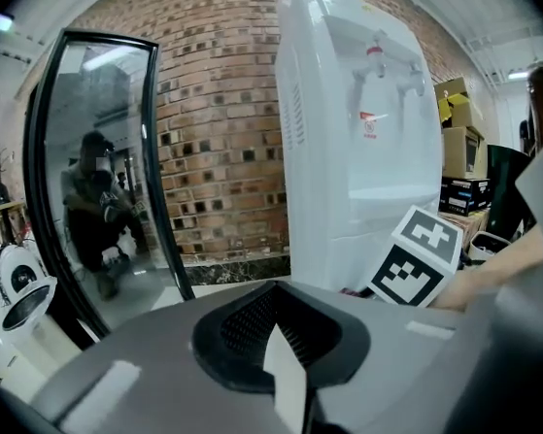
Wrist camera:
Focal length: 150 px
Between pixel (x=331, y=311) and pixel (x=383, y=89), the one closer to the camera is pixel (x=331, y=311).
Pixel (x=348, y=197) and pixel (x=331, y=311) are 0.156 metres apart.
Of pixel (x=177, y=173) and pixel (x=348, y=197), the camera is closer to pixel (x=348, y=197).
Pixel (x=225, y=113) appears at a camera distance of 0.484 metres.
Comparing pixel (x=218, y=137) with pixel (x=334, y=78), the nearer to the camera is pixel (x=334, y=78).
